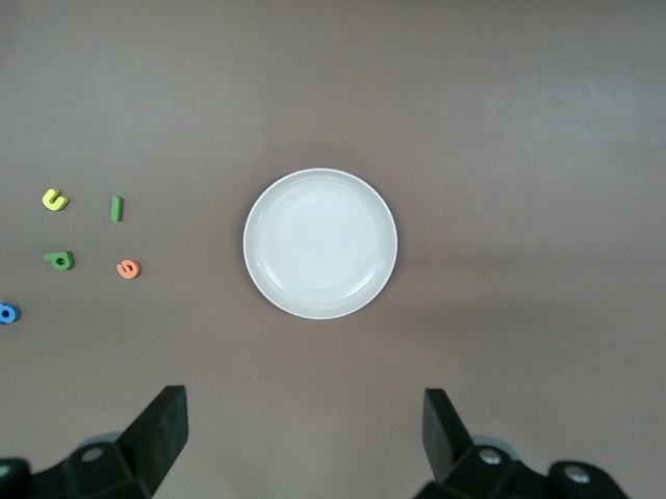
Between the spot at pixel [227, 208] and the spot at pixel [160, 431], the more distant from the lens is the spot at pixel [227, 208].
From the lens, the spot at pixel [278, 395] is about 59 centimeters away.
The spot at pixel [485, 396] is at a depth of 60 centimeters.
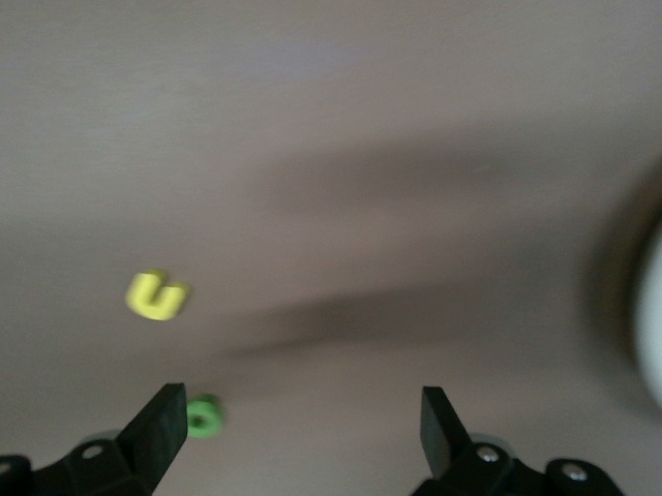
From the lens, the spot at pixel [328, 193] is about 21 centimeters away.
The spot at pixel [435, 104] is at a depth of 19 centimeters.
